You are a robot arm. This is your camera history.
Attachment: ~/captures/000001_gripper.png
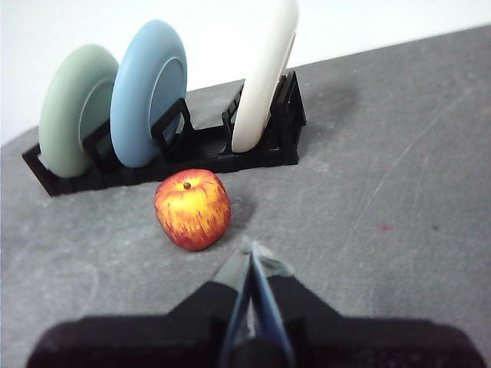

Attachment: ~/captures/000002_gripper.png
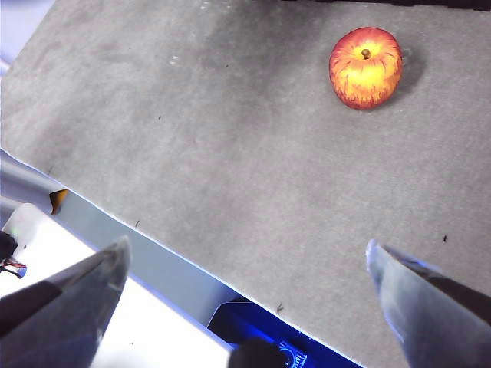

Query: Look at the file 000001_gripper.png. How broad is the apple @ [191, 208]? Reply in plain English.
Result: Best guess: 67 millimetres.
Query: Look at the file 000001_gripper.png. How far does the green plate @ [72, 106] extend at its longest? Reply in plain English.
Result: I'd put the green plate @ [72, 106] at 182 millimetres.
